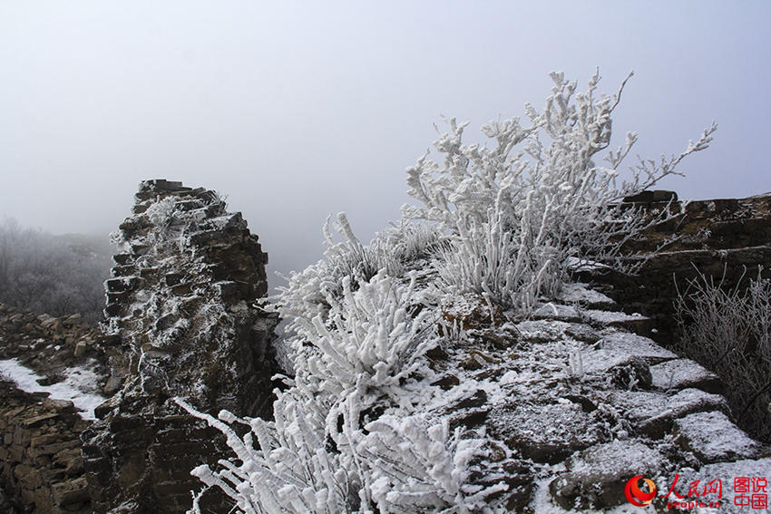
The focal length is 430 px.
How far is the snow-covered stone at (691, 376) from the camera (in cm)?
184.8
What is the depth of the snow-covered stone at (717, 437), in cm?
136.4
